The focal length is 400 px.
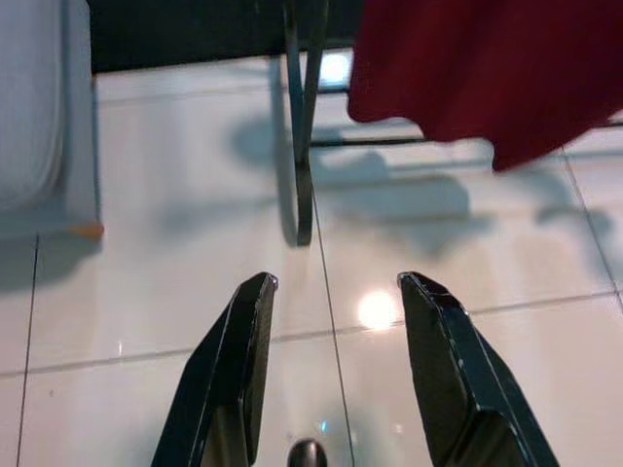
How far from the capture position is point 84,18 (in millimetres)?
674

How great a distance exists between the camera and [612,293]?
0.768 meters

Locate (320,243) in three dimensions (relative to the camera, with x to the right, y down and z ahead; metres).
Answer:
(0.017, 0.029, 0.764)

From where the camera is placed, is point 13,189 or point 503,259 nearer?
point 13,189

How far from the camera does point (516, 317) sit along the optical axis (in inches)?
29.97

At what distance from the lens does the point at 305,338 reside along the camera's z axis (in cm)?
71.3

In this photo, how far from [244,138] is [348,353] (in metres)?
0.477

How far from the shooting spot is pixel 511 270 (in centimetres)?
79.5

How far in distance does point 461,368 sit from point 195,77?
2.980 feet

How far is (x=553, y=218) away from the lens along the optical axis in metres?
0.822

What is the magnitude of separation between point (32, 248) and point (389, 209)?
0.705 meters

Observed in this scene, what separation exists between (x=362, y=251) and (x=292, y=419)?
33.1 cm

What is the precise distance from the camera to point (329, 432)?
669 mm

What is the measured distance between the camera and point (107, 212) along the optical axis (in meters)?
0.767

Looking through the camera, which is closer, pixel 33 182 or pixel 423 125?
pixel 33 182

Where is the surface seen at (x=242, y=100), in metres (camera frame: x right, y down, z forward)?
(-0.149, -0.276, 0.843)

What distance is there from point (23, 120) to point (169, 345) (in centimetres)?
42.2

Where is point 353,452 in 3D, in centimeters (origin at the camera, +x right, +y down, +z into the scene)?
(7.2, 38.3, 65.9)

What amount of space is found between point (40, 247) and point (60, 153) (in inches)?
12.92

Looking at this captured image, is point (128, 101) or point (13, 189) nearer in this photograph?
point (13, 189)

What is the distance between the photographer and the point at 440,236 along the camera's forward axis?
0.802m
